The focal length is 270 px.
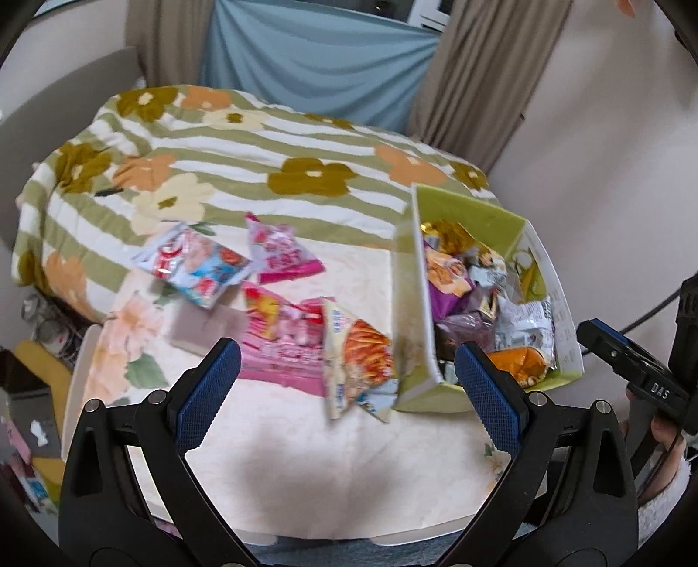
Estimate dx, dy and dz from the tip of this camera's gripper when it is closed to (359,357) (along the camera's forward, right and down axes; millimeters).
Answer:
(115, 10, 51)

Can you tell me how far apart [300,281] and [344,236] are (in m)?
0.331

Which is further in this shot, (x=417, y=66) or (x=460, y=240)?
(x=417, y=66)

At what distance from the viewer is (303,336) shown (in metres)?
0.271

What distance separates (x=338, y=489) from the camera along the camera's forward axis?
0.222 meters

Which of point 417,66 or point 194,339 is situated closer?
point 194,339

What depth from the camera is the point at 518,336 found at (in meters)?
0.312

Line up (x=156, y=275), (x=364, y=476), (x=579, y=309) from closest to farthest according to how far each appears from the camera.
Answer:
(x=364, y=476) < (x=156, y=275) < (x=579, y=309)

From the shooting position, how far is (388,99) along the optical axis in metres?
1.271

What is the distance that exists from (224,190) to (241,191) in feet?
0.180

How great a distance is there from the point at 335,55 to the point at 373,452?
1.556m

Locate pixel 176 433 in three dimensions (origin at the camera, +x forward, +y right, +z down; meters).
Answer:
(0.054, -0.049, 0.047)

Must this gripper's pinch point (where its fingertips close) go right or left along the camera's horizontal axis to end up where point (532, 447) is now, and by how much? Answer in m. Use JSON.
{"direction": "right", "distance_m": 0.047}

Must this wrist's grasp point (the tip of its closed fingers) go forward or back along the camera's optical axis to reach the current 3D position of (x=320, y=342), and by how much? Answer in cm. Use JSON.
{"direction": "forward", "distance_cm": 14.4}

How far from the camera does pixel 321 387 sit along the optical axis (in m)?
0.291

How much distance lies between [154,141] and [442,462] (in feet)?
4.156

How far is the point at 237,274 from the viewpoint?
0.333 metres

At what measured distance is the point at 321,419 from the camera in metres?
0.273

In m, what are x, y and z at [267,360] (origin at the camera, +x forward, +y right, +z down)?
(0.262, -0.086, 0.097)

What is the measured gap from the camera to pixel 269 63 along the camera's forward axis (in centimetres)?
109.8

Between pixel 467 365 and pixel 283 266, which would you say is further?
pixel 283 266

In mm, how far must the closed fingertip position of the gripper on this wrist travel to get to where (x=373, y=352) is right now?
135

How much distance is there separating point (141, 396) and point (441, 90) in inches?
58.27

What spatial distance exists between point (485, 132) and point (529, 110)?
0.302m

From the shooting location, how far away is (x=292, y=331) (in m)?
0.268

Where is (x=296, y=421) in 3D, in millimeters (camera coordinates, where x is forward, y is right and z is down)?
(265, -59, 175)

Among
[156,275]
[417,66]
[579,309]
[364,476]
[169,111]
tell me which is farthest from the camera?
[417,66]
